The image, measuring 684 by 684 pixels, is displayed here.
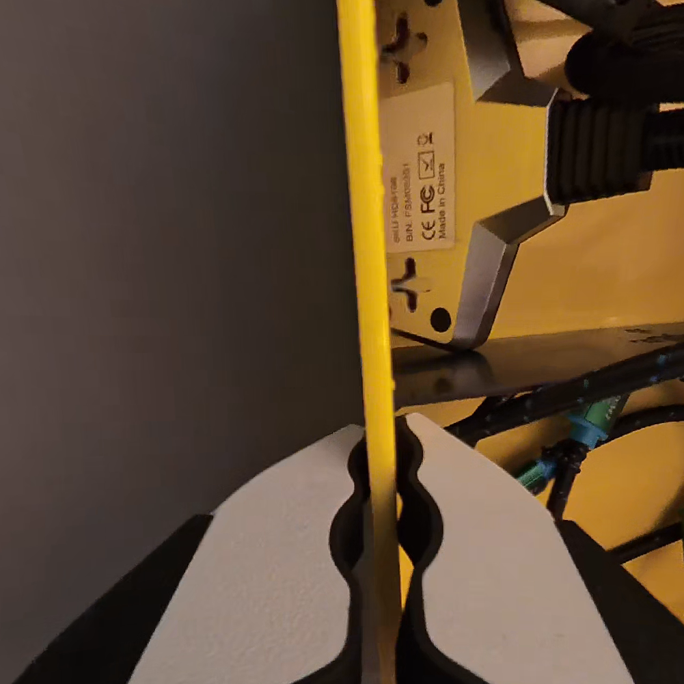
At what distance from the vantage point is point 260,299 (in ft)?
0.65

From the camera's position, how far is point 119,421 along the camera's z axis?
19.8 centimetres

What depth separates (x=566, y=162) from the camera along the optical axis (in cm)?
13.2

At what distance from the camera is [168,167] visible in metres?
0.19

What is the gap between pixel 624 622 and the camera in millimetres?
66

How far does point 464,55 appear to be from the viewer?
0.441 ft

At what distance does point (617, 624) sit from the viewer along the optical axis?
0.07m

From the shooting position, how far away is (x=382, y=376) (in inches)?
4.12

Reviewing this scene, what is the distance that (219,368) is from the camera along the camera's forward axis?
199 millimetres
